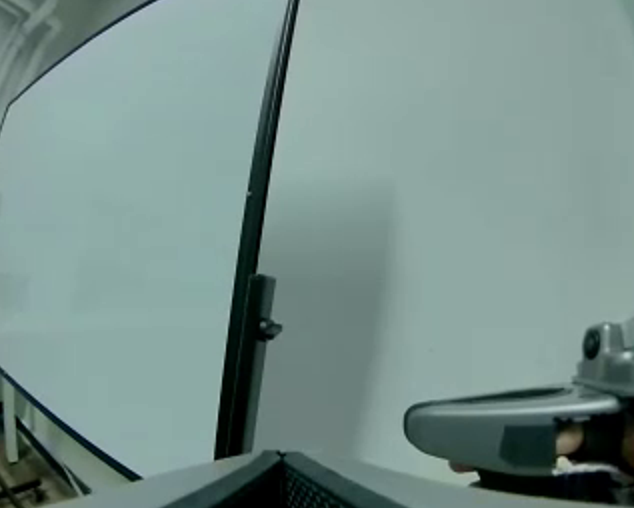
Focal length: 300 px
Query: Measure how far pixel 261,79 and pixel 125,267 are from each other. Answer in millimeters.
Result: 313 millimeters
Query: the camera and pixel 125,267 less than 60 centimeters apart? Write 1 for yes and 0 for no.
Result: 1
